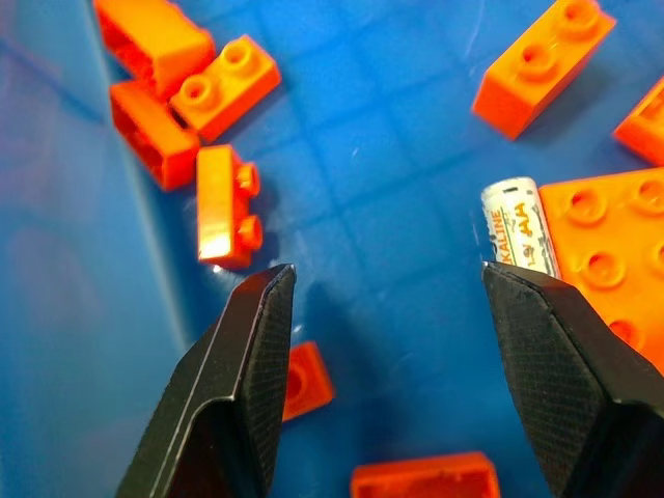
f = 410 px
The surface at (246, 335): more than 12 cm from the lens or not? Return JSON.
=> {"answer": false}
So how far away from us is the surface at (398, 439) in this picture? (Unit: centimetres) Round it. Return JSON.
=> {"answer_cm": 10}
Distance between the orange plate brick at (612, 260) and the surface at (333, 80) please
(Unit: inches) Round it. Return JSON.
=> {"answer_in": 4}
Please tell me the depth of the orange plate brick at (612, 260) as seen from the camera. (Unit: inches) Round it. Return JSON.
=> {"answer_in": 4}
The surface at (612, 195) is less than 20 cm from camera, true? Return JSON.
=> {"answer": true}
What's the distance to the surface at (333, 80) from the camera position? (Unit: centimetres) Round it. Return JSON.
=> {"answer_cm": 14}
